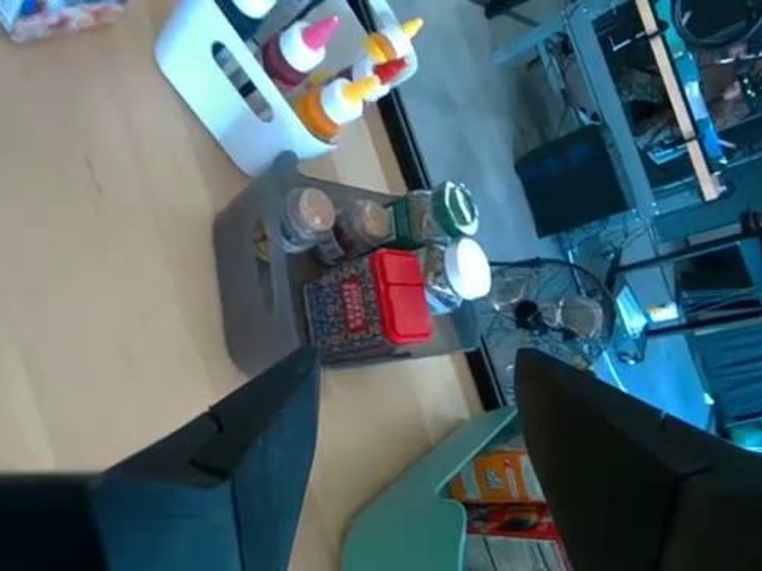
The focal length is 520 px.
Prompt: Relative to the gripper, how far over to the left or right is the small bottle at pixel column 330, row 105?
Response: Left by 4.0 cm

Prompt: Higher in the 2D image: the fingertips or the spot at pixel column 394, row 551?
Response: The fingertips

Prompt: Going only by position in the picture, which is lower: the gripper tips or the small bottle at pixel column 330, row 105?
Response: The gripper tips

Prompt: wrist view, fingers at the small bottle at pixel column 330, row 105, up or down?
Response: Up

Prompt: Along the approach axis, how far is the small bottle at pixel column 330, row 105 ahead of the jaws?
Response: 26.6 cm

